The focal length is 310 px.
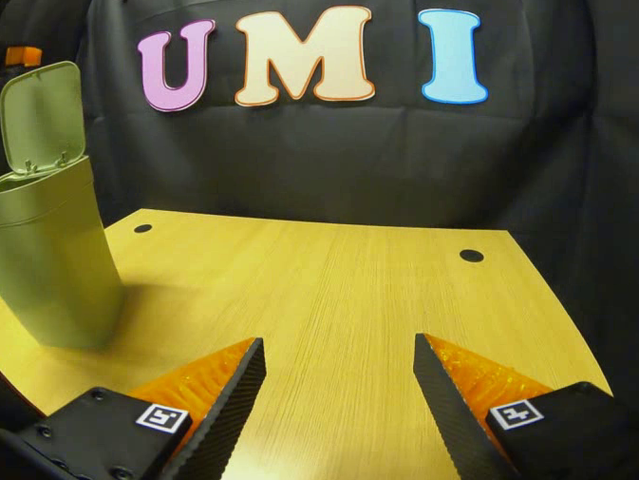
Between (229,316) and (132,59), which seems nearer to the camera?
(229,316)

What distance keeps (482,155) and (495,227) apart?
0.21 m

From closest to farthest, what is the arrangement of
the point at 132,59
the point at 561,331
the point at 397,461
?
the point at 397,461, the point at 561,331, the point at 132,59

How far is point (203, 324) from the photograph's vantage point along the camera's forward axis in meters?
0.40

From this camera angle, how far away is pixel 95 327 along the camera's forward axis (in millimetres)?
321

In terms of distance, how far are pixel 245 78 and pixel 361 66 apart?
280mm

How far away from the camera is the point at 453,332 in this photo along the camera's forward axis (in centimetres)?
37.4

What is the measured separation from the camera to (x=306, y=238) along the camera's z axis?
0.66 meters

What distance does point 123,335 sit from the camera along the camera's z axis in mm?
363

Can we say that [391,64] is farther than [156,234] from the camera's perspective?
No

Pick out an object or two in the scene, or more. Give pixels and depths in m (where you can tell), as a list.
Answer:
- green desktop bin (39, 268)
- wooden table (322, 276): 0.522 m

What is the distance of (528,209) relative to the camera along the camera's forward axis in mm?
653

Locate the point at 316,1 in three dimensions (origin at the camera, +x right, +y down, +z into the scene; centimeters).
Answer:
(-1.5, -63.9, 53.7)

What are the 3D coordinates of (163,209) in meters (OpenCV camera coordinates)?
(-0.480, -0.103, 0.876)

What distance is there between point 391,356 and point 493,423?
0.30 metres

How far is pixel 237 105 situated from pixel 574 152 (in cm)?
86.1

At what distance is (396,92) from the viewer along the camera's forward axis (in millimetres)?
595

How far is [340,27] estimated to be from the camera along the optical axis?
1.821 feet
